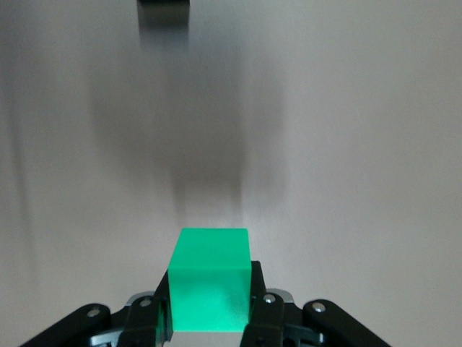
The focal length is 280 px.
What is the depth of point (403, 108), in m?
0.208
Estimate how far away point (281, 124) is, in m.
0.207
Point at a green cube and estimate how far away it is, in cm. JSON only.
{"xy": [211, 277], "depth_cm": 11.9}
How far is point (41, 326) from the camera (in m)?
0.227
